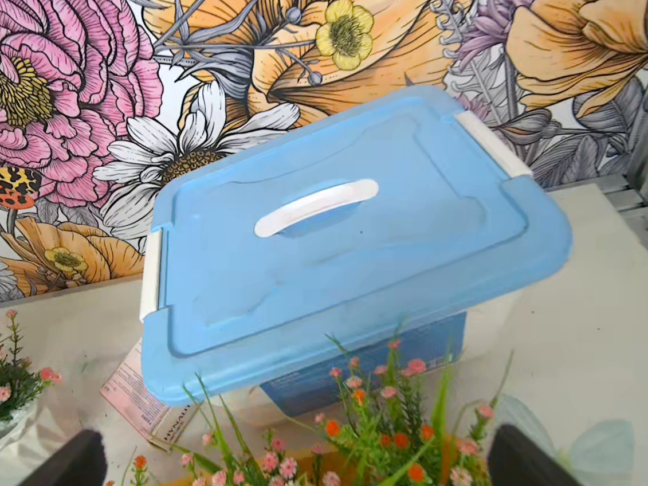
What is the depth value of pixel (572, 59), in inches? 17.2 inches.
Which is the far one, pixel (44, 51) or pixel (181, 321)? Pixel (44, 51).
distance camera pixel (148, 100)
[inches] 16.8 inches.
